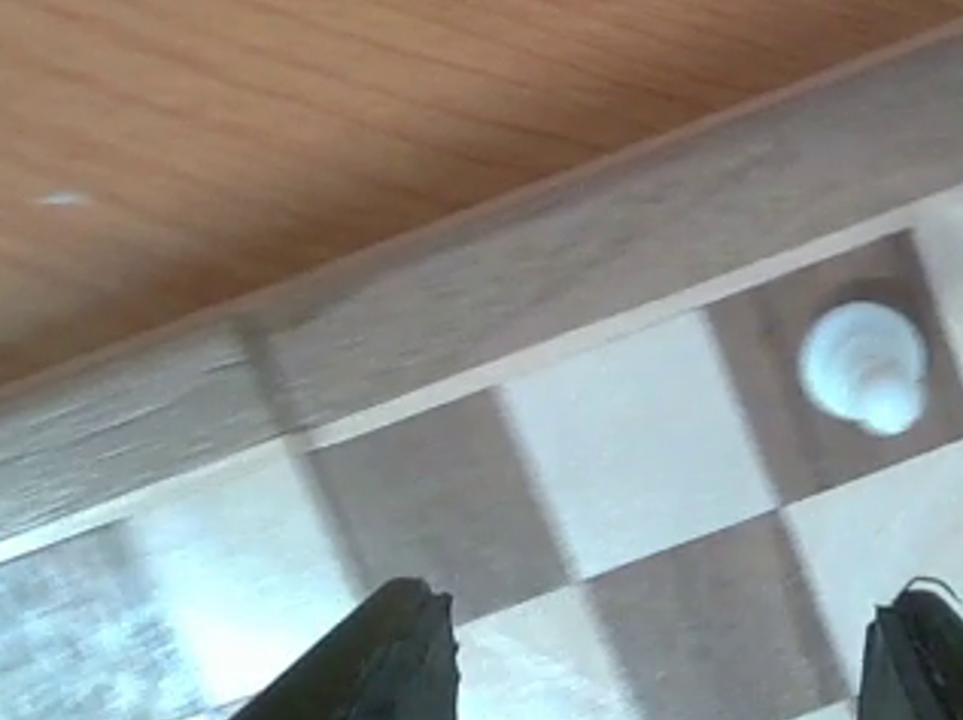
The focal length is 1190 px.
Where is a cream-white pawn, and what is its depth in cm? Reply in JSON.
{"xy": [861, 356], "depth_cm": 15.6}
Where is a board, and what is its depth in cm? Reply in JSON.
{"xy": [530, 408], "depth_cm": 16.3}
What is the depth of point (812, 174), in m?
0.158
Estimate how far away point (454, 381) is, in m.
0.162
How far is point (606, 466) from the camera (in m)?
0.164
